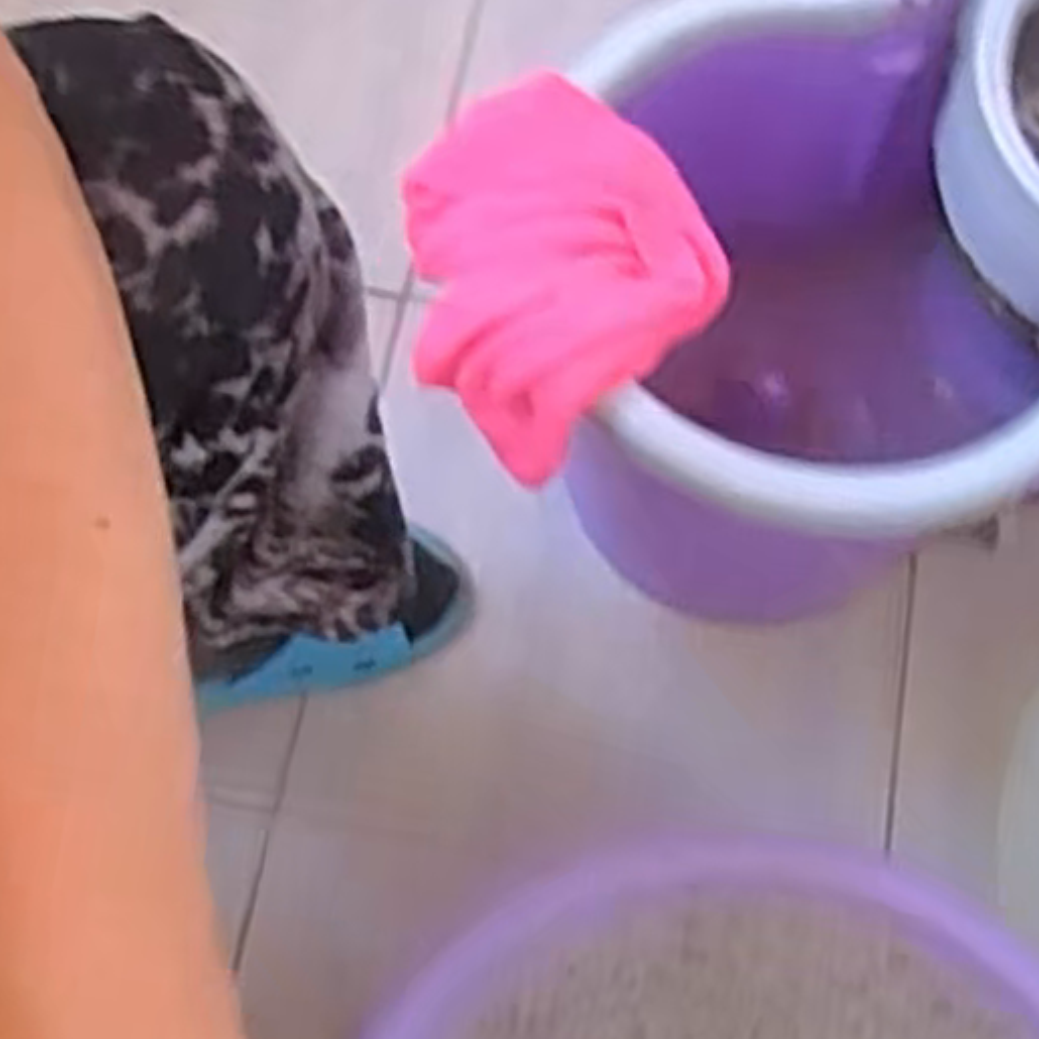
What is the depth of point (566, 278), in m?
0.56
